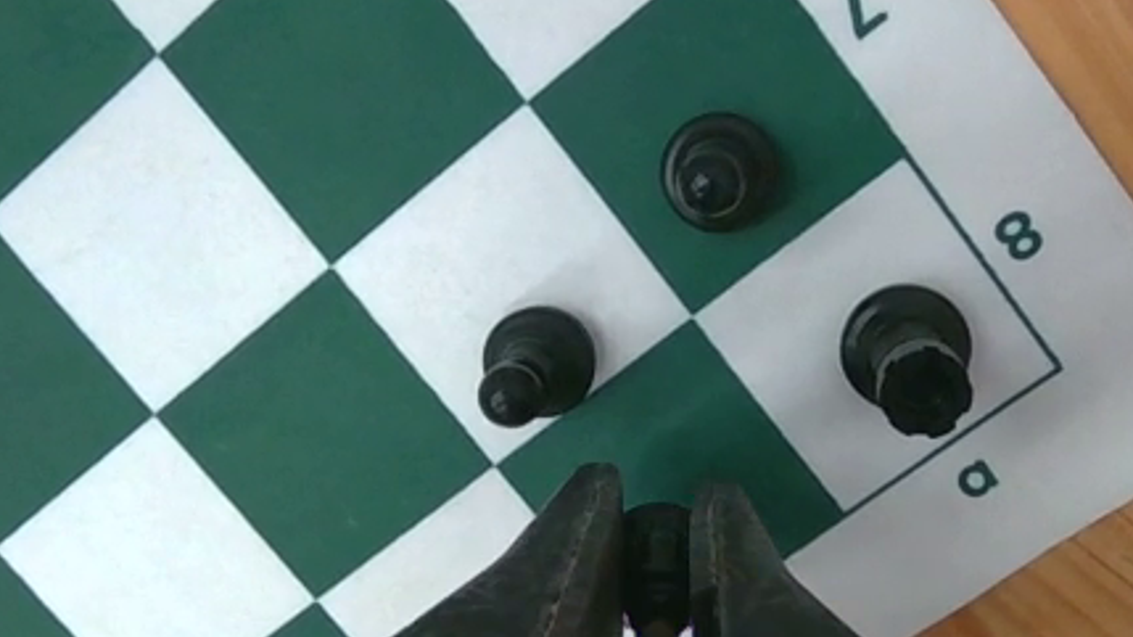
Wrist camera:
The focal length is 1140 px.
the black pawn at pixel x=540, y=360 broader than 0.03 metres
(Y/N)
N.

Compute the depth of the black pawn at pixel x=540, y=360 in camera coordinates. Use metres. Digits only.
0.153

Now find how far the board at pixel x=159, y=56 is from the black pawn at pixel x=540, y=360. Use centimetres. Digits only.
6.8

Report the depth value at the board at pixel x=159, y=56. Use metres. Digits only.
0.156

